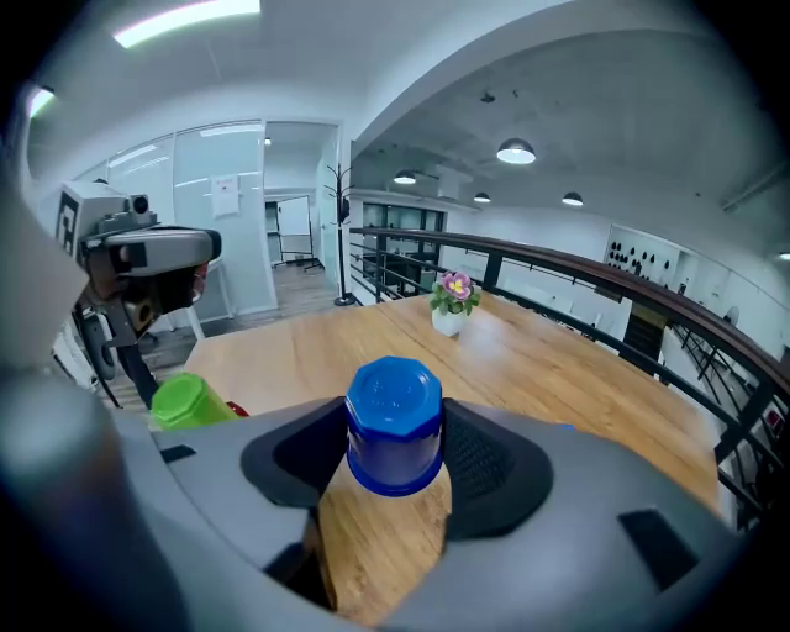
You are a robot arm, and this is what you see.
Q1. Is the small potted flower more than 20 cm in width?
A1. no

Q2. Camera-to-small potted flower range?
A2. 37.1 cm

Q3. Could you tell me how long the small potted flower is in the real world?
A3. 13.8 cm

